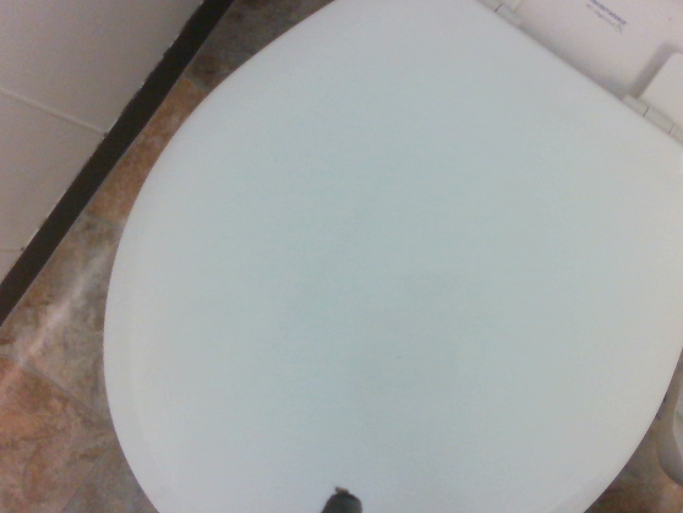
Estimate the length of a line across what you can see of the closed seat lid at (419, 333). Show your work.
True size ≈ 28.9 cm
Endpoints: (163, 152), (617, 473)
Size in the image = √((617 − 163)² + (473 − 152)²) = 556 px
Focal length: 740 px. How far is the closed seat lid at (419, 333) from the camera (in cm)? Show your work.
Distance = focal length × true size / size in the image = 740 × 28.9 / 556 = 38.5 cm
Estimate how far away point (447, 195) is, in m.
0.39
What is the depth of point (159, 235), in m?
0.39
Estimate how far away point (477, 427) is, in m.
0.38
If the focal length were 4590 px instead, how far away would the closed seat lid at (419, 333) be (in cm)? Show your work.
Distance = focal length × true size / size in the image = 4590 × 28.9 / 556 = 238.6 cm
